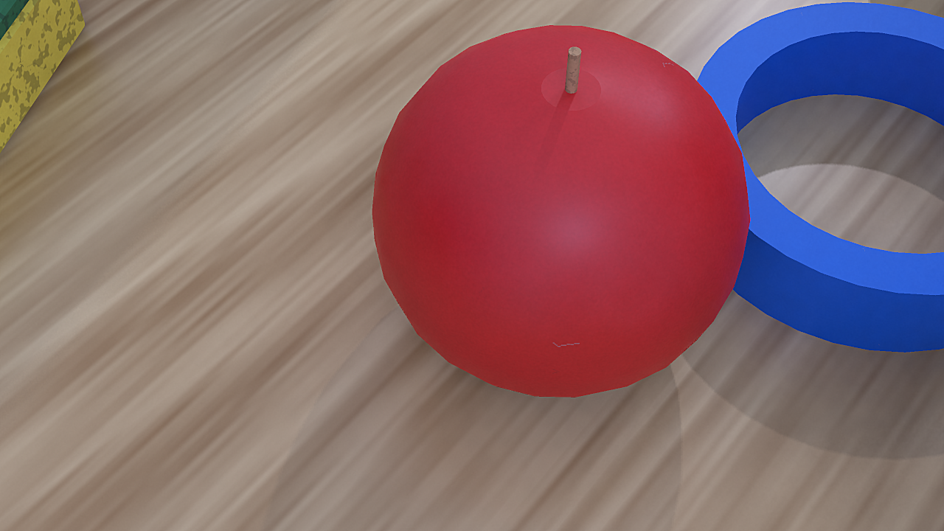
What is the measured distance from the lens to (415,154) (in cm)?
25.2

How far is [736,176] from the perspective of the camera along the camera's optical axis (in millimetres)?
256

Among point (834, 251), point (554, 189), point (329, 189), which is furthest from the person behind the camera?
point (329, 189)

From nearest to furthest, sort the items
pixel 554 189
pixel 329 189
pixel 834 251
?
pixel 554 189, pixel 834 251, pixel 329 189

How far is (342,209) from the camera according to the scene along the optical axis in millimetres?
326

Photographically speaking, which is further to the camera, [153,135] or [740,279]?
[153,135]

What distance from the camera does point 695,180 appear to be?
24.4 centimetres

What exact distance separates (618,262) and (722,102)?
0.097m

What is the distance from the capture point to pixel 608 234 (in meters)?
0.237

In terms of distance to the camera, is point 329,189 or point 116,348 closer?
point 116,348

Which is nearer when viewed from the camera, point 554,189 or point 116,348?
point 554,189

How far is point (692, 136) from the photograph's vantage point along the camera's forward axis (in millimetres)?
247

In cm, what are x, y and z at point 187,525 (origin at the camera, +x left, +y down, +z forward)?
(6.3, 5.7, 27.2)

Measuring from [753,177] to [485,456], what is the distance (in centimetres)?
9.5

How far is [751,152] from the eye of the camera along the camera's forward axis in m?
0.340

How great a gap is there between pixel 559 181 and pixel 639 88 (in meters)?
0.029

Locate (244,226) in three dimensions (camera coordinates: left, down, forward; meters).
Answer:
(0.060, -0.010, 0.323)

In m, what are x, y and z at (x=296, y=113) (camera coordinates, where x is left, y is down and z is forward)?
(0.050, -0.043, 0.347)

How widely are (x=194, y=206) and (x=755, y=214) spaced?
145 mm

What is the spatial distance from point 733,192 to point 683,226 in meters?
0.019

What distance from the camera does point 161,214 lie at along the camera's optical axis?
32.5 cm

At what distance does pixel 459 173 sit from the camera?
24.2 centimetres
